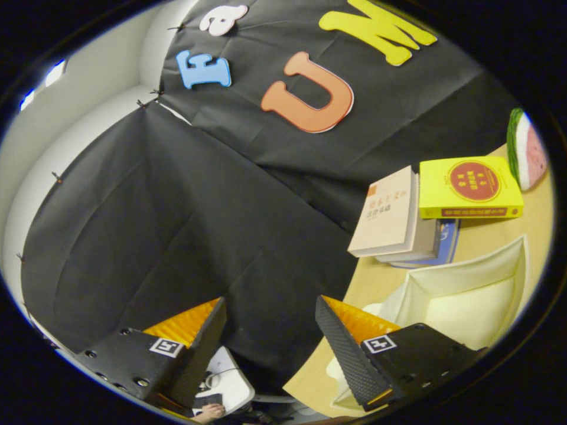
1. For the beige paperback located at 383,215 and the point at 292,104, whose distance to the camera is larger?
The point at 292,104
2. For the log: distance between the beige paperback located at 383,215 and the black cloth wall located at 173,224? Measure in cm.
77.3 cm
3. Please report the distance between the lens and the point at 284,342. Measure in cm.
67.7 cm
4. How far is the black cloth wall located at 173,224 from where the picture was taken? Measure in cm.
71.4 cm
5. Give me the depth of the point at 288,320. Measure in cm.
71.6 cm
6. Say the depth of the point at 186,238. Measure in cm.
71.8 cm
